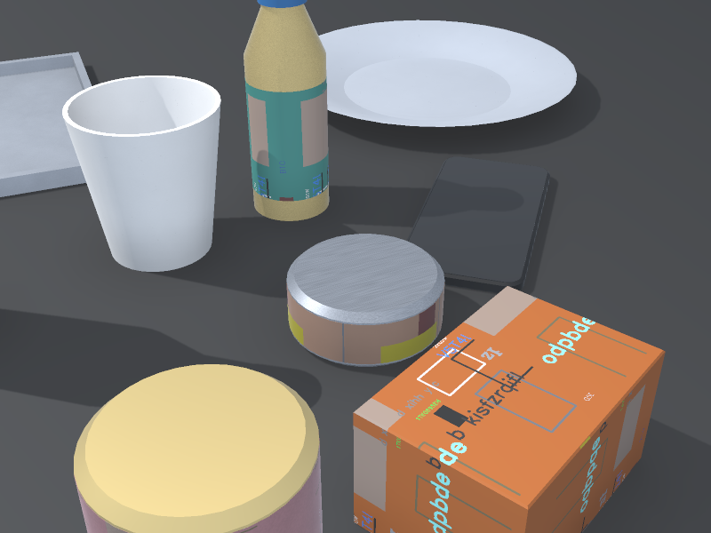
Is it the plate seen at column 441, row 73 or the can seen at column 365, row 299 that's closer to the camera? the can
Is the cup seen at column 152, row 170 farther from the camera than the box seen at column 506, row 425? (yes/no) yes
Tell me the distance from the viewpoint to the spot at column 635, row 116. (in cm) 74.4 centimeters
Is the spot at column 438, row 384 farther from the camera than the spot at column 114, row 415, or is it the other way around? the spot at column 438, row 384
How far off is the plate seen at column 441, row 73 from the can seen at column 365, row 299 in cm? 40.5 centimeters
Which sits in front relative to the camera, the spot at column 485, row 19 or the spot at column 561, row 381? the spot at column 561, row 381
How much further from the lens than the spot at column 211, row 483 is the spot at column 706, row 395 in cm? 19.7 centimeters
